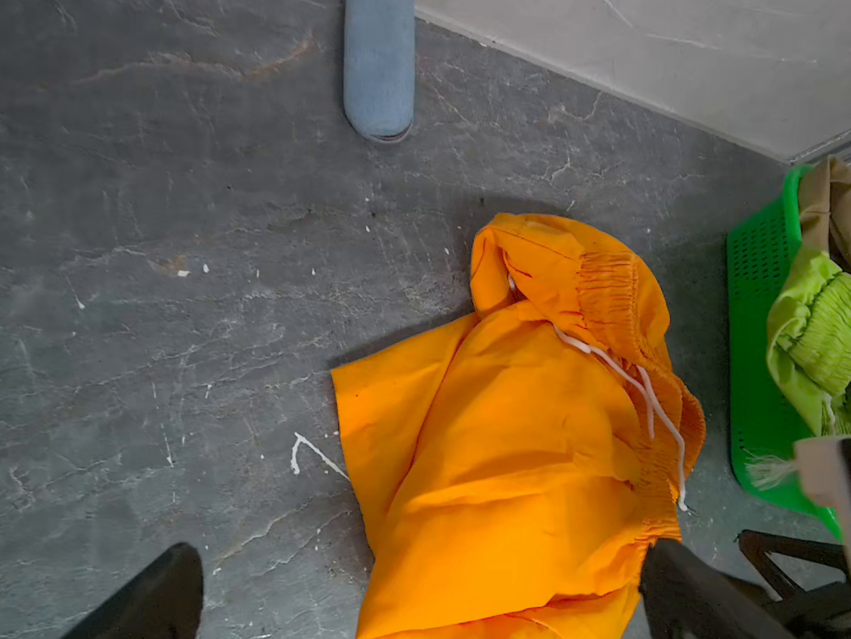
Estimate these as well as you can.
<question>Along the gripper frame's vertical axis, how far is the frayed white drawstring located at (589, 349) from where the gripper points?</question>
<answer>Down by 3.9 inches</answer>
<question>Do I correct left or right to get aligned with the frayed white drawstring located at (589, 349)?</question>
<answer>Right</answer>
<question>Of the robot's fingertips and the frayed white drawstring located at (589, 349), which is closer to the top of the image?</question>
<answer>The frayed white drawstring located at (589, 349)</answer>
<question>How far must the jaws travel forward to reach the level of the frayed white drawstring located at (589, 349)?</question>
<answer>10.0 inches</answer>
